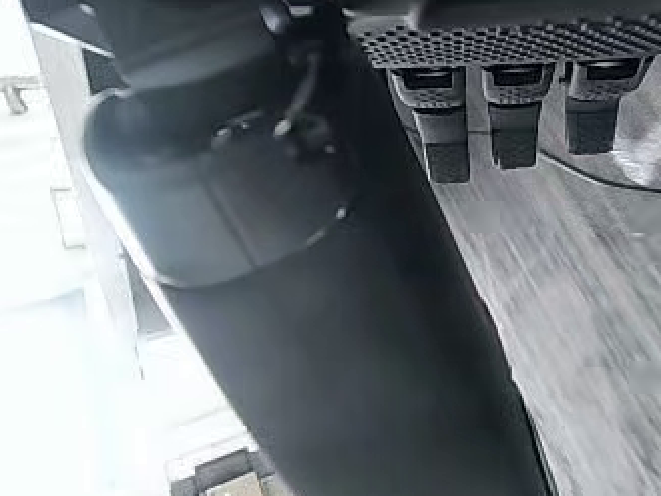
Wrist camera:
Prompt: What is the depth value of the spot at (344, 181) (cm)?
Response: around 8 centimeters

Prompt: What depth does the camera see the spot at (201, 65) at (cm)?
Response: around 7 centimeters

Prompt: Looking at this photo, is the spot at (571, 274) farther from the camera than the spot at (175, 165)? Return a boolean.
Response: true

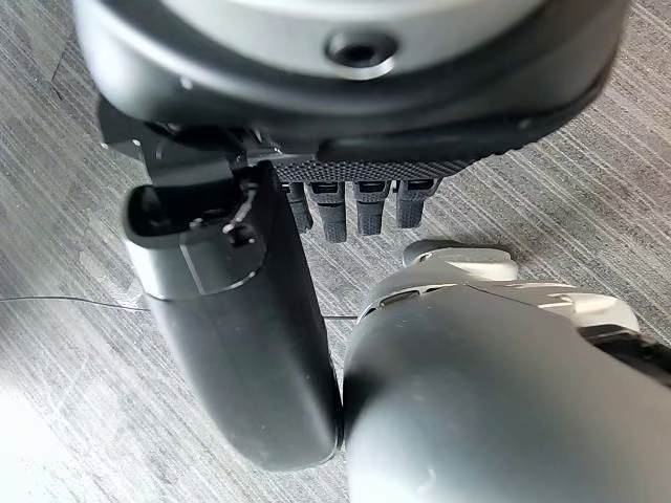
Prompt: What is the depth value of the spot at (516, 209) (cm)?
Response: around 58 centimeters

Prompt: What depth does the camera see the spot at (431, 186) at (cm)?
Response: around 15 centimeters

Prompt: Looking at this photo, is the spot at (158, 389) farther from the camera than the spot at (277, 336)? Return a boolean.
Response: true

